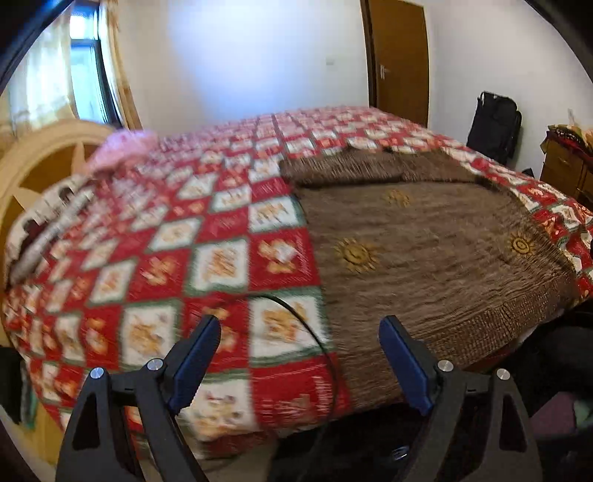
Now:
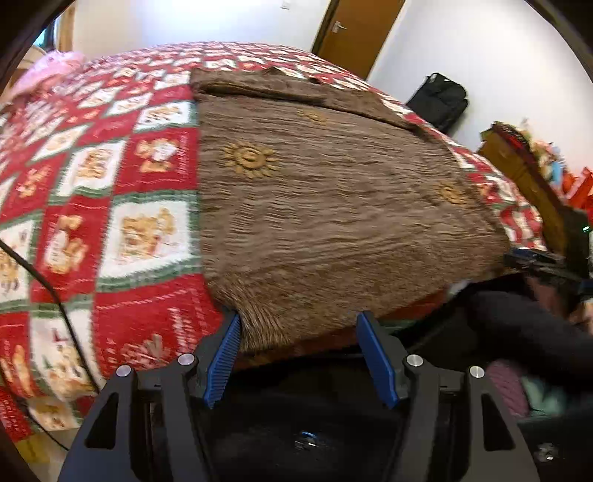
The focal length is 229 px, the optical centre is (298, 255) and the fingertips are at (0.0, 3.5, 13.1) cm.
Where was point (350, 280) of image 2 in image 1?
[438, 348]
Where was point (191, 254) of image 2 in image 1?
[325, 338]
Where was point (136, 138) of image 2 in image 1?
[255, 238]
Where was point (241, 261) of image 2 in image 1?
[363, 343]
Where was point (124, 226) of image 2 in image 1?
[265, 317]
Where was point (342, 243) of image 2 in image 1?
[433, 321]
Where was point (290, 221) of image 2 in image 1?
[394, 306]
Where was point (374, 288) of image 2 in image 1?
[456, 351]
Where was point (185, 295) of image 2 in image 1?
[324, 367]
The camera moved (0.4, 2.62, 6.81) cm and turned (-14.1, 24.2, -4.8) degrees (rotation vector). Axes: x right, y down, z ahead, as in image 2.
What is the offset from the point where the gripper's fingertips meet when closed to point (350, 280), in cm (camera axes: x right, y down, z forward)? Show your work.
In image 1: (438, 348)
Lens distortion: too large to triangulate
Estimated depth ≈ 15.3 cm
Right of the camera = (x − centre x) × depth ÷ focal length = (350 − 298) × 15.3 ÷ 229 = 3.5 cm
Down from the camera = (y − centre y) × depth ÷ focal length = (280 − 255) × 15.3 ÷ 229 = 1.7 cm
Offset = (right, down, depth) − fingertips = (3.5, 1.7, 15.3) − (0.0, 3.5, 13.1) = (3.5, -1.8, 2.2) cm
Between the fingers? no
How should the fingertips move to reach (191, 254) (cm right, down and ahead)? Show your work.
In image 1: (325, 338)
Lens distortion: too large to triangulate
Estimated depth ≈ 14.5 cm
Right of the camera ≈ -7.4 cm
Down from the camera ≈ 0.0 cm
Offset = (right, down, depth) − fingertips = (-7.4, 0.0, 14.5) − (0.0, 3.5, 13.1) = (-7.4, -3.5, 1.4) cm
Between the fingers? no
